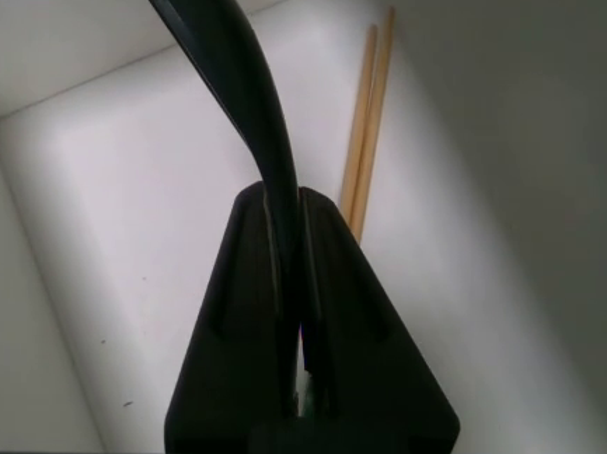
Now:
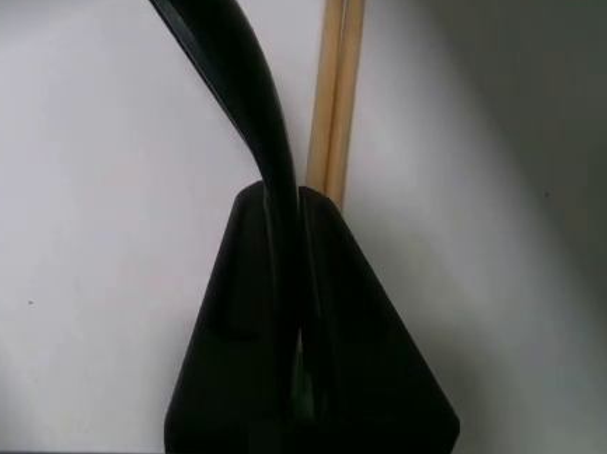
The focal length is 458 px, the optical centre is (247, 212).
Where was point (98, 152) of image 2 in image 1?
[196, 180]
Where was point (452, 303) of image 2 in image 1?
[438, 301]
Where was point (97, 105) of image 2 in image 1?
[197, 149]
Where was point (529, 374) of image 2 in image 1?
[492, 356]
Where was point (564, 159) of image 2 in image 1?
[523, 204]
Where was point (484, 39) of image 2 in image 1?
[468, 118]
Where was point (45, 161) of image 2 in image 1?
[160, 185]
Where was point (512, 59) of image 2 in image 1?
[488, 133]
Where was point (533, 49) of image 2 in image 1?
[503, 127]
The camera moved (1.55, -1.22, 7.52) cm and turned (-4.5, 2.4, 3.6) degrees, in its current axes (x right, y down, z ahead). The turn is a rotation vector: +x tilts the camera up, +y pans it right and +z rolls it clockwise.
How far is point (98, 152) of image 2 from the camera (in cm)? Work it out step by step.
Same point in image 1: (196, 180)
Lens distortion: small
Corrected for the turn = (196, 180) rotated by (4.5, -2.4, -3.6) degrees = (173, 147)
Shift in x = 173 - 98 = 75 px
Pixels from centre = 173 - 247 = -74 px
Depth = (focal length × move right - pixels from centre × move ahead) / shift = (458 × 1.55 - (-74) × 7.52) / 75 = (709.9 - (-556.48)) / 75 = 1266.38 / 75 = 16.9 cm
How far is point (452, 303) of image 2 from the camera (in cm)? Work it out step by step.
Same point in image 1: (438, 301)
Lens distortion: small
Corrected for the turn = (438, 301) rotated by (4.5, -2.4, -3.6) degrees = (418, 252)
Shift in y = 252 - 303 = -51 px
Pixels from centre = 252 - 212 = 40 px
Depth = (focal length × move down - pixels from centre × move ahead) / shift = (458 × (-1.22) - 40 × 7.52) / (-51) = (-558.76 - 300.8) / (-51) = -859.56 / (-51) = 16.9 cm
